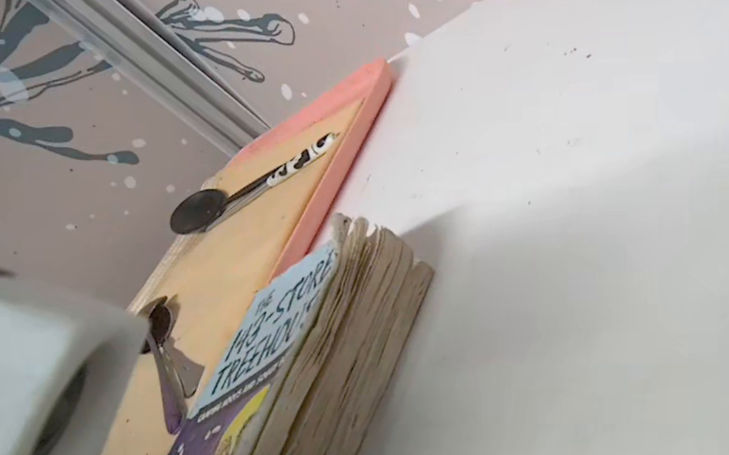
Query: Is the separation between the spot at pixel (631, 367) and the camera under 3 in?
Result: No
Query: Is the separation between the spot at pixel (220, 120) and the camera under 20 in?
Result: No
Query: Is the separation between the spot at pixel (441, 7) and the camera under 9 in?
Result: No
